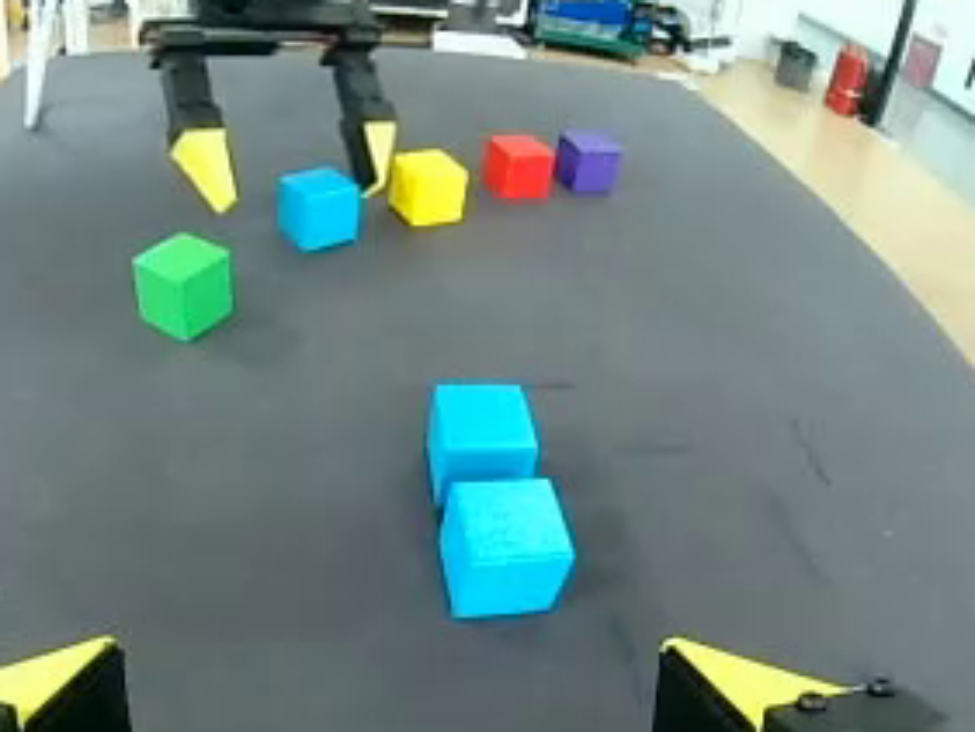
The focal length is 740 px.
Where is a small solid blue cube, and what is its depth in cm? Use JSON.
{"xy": [508, 542], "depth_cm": 19.6}
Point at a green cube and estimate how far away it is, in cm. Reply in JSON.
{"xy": [182, 279], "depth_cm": 27.6}
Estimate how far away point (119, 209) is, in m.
0.37
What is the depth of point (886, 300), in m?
0.40
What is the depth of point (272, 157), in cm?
43.8
